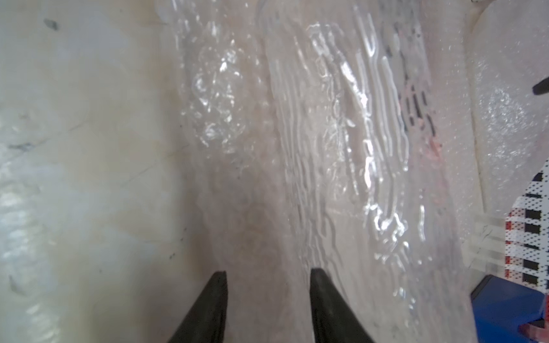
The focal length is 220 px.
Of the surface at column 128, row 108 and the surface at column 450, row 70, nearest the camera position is the surface at column 128, row 108.
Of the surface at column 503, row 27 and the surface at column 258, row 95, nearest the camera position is the surface at column 258, row 95.
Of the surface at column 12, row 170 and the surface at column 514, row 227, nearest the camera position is the surface at column 12, row 170.
